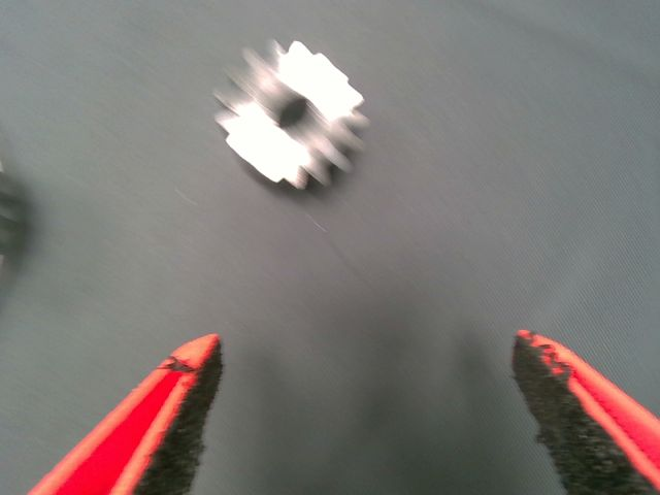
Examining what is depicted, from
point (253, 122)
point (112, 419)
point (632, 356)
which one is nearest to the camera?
point (112, 419)

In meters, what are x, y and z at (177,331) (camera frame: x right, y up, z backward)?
(-0.053, -0.030, -0.133)

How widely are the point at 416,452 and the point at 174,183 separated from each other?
0.128m

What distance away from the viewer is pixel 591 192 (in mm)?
156

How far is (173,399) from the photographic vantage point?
7.4 centimetres

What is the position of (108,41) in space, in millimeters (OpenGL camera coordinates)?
(-78, 69, -134)

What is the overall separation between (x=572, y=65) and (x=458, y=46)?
0.048m

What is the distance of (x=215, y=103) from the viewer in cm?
13.9

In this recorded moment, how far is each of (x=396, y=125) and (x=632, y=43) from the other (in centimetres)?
10.8

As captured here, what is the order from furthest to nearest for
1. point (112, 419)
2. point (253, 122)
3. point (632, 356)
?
point (632, 356) > point (253, 122) > point (112, 419)

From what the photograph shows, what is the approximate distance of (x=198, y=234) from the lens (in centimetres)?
13.5

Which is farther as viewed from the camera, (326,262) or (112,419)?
(326,262)

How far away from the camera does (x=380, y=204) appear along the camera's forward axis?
145 millimetres

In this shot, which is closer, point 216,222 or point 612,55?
point 216,222

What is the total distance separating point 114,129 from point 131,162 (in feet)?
0.041

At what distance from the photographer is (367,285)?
14.4cm

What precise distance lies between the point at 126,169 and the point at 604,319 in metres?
0.185

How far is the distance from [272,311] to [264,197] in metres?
0.040

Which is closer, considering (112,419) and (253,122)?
(112,419)

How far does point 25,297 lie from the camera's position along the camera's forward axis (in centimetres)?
12.7

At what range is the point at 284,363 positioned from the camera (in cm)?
13.8

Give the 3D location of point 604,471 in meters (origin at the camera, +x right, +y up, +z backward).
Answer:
(0.047, -0.040, -0.068)

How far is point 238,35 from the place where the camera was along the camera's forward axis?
142mm
